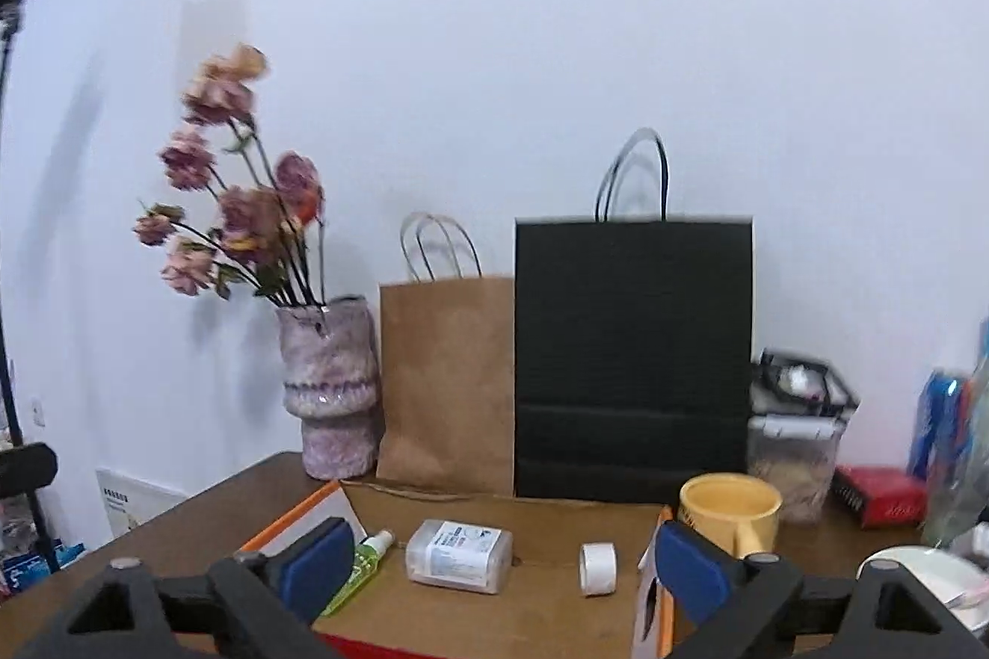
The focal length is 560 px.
Range to the white tape roll?
A: 448 millimeters B: 899 millimeters C: 223 millimeters
Answer: A
Estimate the physical length of the white bottle at 445,553 from the picture.
A: 140 millimeters B: 212 millimeters C: 92 millimeters D: 61 millimeters
Answer: C
From this vantage point, how far off is the yellow mug?
A: 486 millimeters B: 697 millimeters
Answer: A
